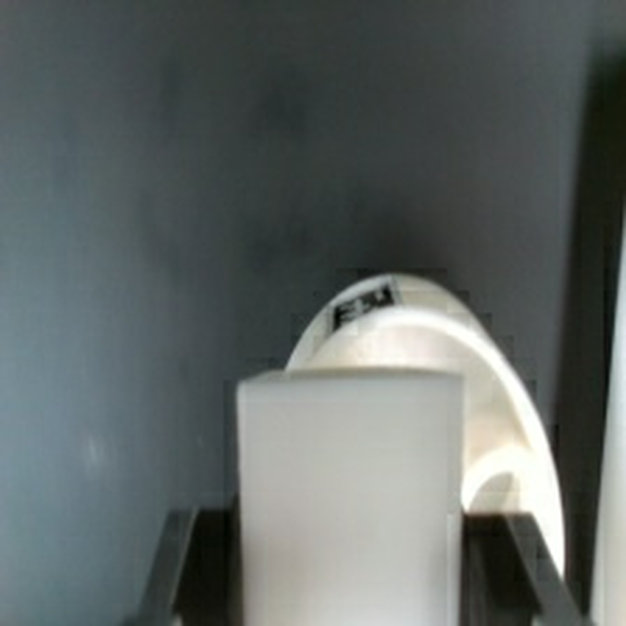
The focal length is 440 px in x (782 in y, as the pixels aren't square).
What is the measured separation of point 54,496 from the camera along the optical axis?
18.1 cm

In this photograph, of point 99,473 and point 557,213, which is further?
point 99,473

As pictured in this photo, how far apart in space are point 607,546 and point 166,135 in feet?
0.57

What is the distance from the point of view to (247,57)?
0.15 meters

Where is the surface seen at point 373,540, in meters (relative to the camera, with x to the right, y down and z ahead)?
(0.010, 0.024, 0.081)

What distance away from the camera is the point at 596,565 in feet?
0.52

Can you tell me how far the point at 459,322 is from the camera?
5.88 inches

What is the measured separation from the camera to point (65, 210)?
165 mm

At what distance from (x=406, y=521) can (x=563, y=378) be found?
110 millimetres

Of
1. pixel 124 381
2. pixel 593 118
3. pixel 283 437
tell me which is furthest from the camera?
pixel 124 381

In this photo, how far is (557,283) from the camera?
15.7 centimetres

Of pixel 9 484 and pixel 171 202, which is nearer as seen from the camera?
pixel 171 202

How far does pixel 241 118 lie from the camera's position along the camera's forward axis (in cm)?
15.6

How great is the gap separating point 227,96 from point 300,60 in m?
0.03

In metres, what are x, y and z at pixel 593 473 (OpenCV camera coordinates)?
(0.103, 0.035, 0.166)

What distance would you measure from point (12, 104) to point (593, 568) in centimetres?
23.7

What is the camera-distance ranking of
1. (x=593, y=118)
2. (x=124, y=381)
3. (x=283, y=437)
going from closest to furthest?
(x=283, y=437), (x=593, y=118), (x=124, y=381)

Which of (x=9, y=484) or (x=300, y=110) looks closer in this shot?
(x=300, y=110)

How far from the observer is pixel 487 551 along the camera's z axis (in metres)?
0.08

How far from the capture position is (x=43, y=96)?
0.524ft

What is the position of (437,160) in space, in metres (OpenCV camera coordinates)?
(0.042, -0.029, 0.154)

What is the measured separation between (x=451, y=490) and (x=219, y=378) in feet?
0.36

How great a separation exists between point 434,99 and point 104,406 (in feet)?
0.46
